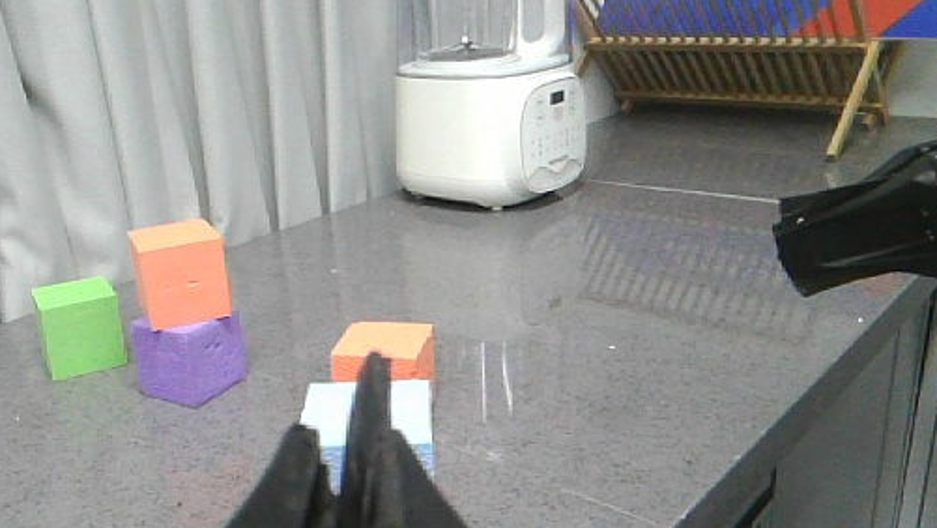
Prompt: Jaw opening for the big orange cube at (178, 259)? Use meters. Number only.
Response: 0.064

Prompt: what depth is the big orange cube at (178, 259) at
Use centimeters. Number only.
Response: 65.9

